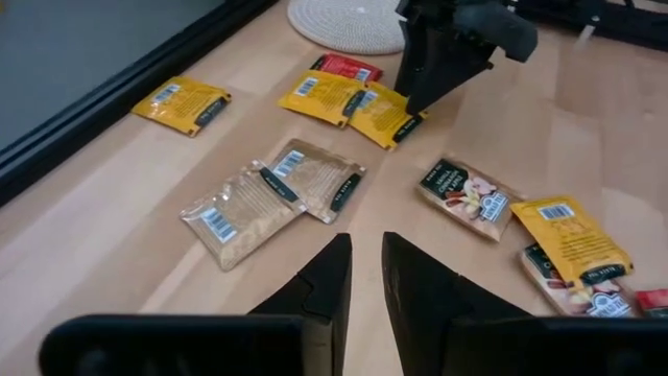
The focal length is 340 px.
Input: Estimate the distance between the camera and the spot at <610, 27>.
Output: Around 18.1in.
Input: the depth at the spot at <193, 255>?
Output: Around 9.4in.
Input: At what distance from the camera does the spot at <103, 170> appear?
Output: Around 11.0in.
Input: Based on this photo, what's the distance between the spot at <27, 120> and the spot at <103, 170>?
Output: Around 4.9in.
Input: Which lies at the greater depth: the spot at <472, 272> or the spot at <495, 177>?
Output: The spot at <495, 177>.
